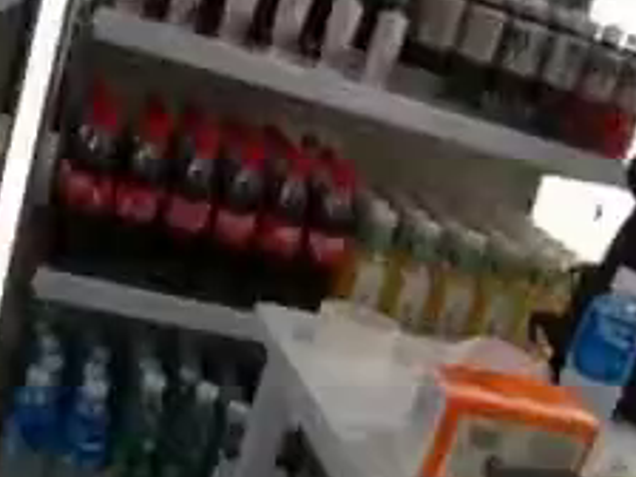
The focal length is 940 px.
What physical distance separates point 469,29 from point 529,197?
0.529 m

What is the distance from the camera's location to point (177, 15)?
129.2cm

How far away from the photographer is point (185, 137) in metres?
1.346

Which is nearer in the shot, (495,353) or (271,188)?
(495,353)

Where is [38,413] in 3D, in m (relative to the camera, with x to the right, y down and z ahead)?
(-0.395, 0.246, 1.299)

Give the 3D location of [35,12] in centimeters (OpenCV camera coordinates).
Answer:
(-32.2, -25.5, 107.1)

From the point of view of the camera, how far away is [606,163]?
1.484m

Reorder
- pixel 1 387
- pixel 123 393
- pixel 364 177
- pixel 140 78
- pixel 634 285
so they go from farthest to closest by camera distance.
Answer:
pixel 364 177 → pixel 140 78 → pixel 123 393 → pixel 1 387 → pixel 634 285

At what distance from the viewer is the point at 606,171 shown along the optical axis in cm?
149.6

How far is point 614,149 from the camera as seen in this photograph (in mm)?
1531

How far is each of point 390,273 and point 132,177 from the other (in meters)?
0.412

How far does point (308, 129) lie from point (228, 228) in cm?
39.0

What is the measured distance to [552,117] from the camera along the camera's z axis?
1.499 metres

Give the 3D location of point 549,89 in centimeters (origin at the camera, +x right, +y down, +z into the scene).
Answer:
(35.3, -22.6, 146.8)

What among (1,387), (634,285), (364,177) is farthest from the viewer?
(364,177)

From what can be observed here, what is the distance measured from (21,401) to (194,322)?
0.265 m

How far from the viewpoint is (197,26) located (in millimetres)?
1309

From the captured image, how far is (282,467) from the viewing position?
4.731ft

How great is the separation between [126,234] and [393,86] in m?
0.450

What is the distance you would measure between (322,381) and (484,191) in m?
0.923

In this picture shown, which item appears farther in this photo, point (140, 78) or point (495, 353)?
point (140, 78)

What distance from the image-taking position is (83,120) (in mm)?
1287
